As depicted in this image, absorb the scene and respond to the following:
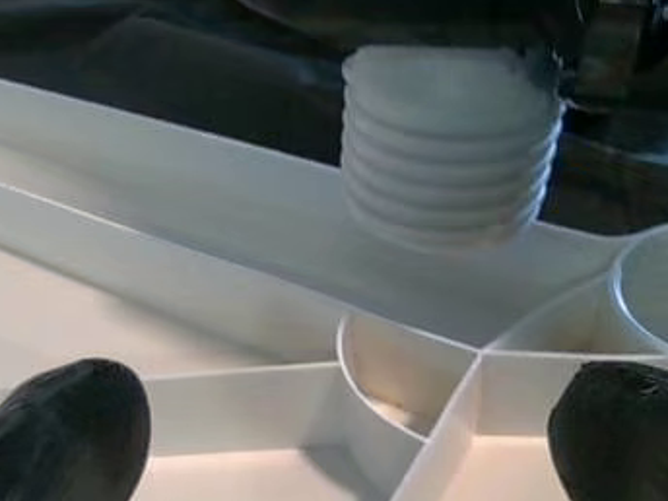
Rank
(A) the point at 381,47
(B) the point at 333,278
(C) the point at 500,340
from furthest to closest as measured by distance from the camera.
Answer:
(B) the point at 333,278
(C) the point at 500,340
(A) the point at 381,47

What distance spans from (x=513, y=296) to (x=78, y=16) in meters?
0.30

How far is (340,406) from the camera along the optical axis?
19.3 centimetres

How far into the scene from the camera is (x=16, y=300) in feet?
0.82

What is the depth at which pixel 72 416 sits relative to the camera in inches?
3.21

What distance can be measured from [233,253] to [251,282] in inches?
1.80

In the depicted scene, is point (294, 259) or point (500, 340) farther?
point (294, 259)

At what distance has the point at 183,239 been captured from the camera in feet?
0.91

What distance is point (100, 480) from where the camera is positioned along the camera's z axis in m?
0.09

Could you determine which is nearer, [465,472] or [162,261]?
[465,472]

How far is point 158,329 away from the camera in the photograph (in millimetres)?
233

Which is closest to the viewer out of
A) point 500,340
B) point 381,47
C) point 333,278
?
point 381,47

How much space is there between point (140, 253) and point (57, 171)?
0.299ft

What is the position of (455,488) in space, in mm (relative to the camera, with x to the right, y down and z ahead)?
(28, 55, 180)

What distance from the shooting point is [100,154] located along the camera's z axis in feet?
0.98

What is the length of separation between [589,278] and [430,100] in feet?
0.27

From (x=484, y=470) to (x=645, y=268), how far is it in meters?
0.07

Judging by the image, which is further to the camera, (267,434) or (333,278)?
(333,278)

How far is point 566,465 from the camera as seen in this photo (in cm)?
10.3

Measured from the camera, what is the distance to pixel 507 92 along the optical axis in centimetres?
15.6

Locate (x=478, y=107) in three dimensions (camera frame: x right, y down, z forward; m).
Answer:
(0.028, -0.027, 0.158)

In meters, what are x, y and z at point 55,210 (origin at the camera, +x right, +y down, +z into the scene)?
(-0.090, -0.013, 0.252)
